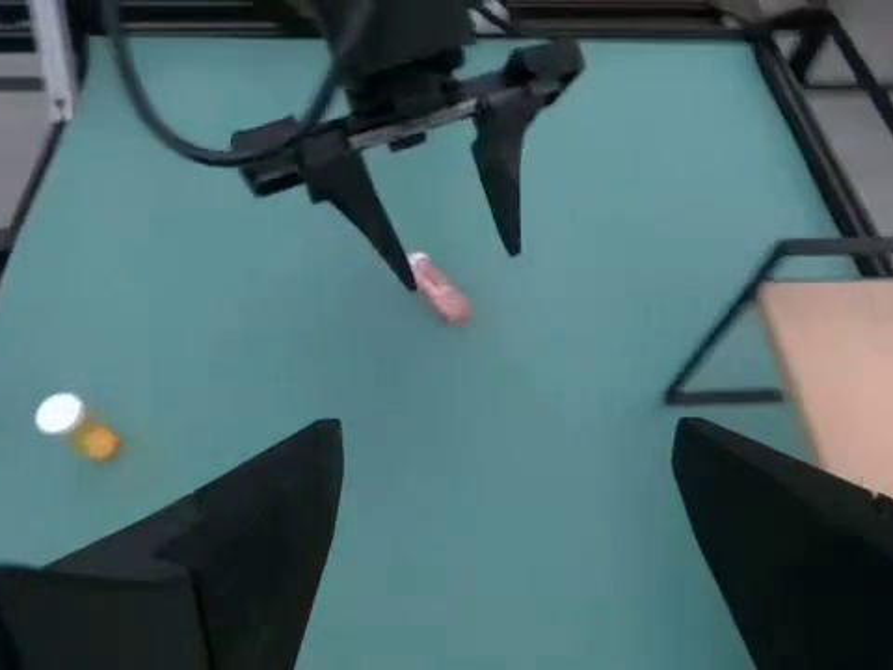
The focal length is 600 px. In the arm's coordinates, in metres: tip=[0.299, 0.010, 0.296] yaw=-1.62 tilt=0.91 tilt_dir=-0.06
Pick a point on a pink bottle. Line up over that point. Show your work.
Pink bottle: pixel (438, 294)
Spot straight below the gripper: (463, 626)
Offset right in the picture: about -0.018 m
Offset up in the picture: about 0.238 m
Picture right, in the arm's axes = (cos(yaw), sin(yaw)) = (cos(-1.62), sin(-1.62)) = (-0.049, -0.999)
Picture up, in the arm's axes = (-sin(yaw), cos(yaw)) = (0.999, -0.049)
Move = offset right * picture right + offset up * picture up = -0.018 * (-0.049, -0.999) + 0.238 * (0.999, -0.049) = (0.239, 0.006) m
Target = tip + move = (0.299, 0.010) + (0.239, 0.006) = (0.538, 0.016) m
Distance to move = sqrt(0.239^2 + 0.006^2) = 0.239 m
Already lined up (within 0.02 m)? 0.239 >= 0.02, so no
